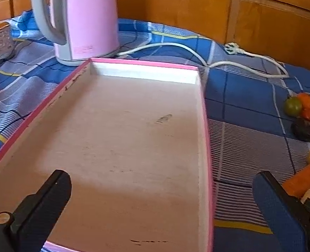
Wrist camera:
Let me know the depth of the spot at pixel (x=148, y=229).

~156 mm

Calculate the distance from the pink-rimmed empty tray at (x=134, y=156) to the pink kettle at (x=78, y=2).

~296 mm

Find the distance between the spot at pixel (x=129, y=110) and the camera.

~285 mm

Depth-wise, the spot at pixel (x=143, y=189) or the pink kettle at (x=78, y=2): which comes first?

The spot at pixel (x=143, y=189)

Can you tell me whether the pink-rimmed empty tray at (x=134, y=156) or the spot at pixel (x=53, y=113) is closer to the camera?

The pink-rimmed empty tray at (x=134, y=156)

